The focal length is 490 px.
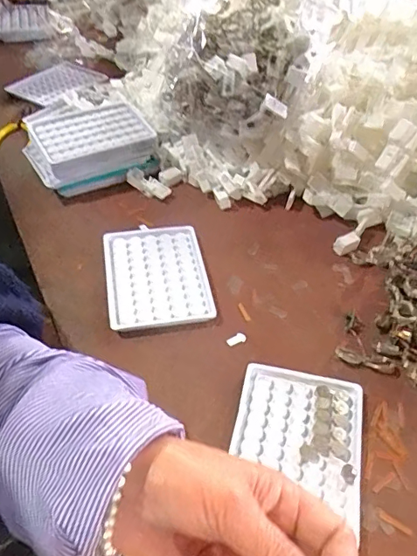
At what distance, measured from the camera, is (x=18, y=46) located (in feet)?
3.075

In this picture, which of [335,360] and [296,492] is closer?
[296,492]

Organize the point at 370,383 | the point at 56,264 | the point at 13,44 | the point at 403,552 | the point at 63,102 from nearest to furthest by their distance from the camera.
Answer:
the point at 403,552
the point at 370,383
the point at 56,264
the point at 63,102
the point at 13,44

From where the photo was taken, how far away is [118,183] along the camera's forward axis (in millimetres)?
603

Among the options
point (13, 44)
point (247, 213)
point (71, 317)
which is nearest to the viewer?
point (71, 317)

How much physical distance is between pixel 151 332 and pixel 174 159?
27.6 centimetres

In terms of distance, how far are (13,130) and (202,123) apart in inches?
10.54

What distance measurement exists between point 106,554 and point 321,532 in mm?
113

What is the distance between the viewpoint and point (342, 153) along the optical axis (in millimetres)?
543

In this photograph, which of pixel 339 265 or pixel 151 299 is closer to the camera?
pixel 151 299

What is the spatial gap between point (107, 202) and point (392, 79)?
35.5 cm

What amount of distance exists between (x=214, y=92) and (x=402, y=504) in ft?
1.457

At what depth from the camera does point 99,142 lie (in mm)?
589

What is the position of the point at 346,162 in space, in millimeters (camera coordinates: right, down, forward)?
(155, -129, 548)

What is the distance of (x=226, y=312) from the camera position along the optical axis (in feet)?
1.514

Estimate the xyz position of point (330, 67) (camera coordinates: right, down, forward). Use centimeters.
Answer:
(14.6, -25.2, 58.8)

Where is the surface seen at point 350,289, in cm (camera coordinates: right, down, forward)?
(14.2, 1.1, 48.4)

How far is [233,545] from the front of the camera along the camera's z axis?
226mm

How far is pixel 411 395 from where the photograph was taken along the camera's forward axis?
0.399 meters

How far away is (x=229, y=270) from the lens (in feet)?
1.664

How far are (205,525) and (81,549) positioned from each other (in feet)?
0.203

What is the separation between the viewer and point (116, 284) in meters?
0.476
